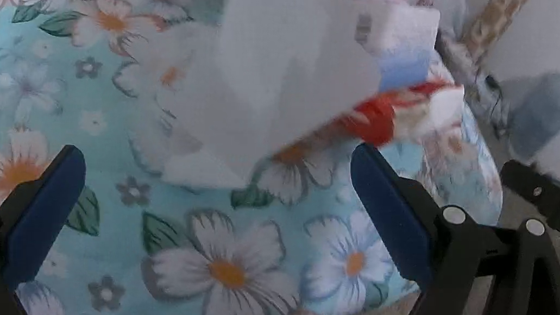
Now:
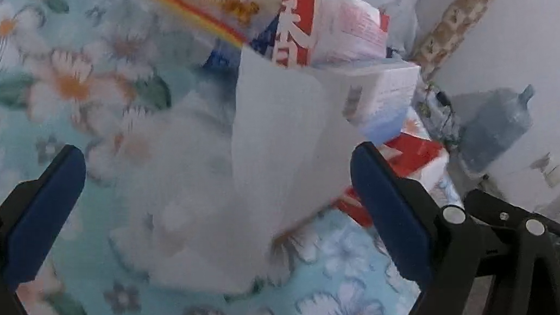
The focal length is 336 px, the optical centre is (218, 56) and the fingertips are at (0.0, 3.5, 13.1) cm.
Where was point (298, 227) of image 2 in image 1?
[310, 148]
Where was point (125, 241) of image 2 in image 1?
[144, 142]
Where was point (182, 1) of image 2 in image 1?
out of view
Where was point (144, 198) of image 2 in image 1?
[166, 108]
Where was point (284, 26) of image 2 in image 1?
out of view
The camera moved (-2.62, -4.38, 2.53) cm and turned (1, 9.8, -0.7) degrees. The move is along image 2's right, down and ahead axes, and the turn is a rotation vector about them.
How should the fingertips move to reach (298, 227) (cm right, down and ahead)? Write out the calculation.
Match in image 1: (310, 148)
Lens distortion: too large to triangulate
Depth by eye ≈ 19.5 cm
Right of the camera ≈ 5.2 cm
Down from the camera ≈ 11.2 cm
From the fingertips = (right, down, depth) − fingertips = (5.2, 11.2, 19.5) − (0.0, 3.5, 13.1) = (5.2, 7.7, 6.4) cm
Would the fingertips close on that exact spot? no
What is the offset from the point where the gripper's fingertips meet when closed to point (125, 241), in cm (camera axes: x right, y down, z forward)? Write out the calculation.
Match in image 1: (144, 142)
Lens distortion: too large to triangulate
Depth by eye ≈ 15.0 cm
Right of the camera ≈ -4.8 cm
Down from the camera ≈ 9.6 cm
From the fingertips = (right, down, depth) − fingertips = (-4.8, 9.6, 15.0) − (0.0, 3.5, 13.1) = (-4.8, 6.1, 1.9) cm
Would the fingertips close on that exact spot? no
